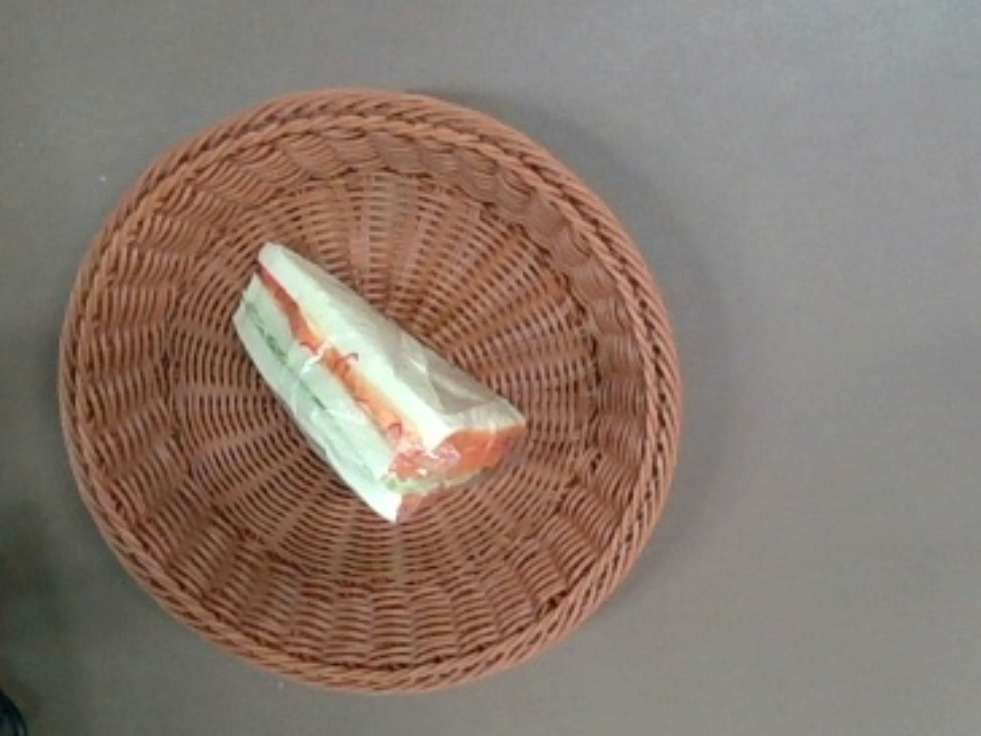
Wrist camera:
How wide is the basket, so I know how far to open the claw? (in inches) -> 11.4 in
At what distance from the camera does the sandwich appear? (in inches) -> 17.3 in
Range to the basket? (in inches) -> 21.1 in
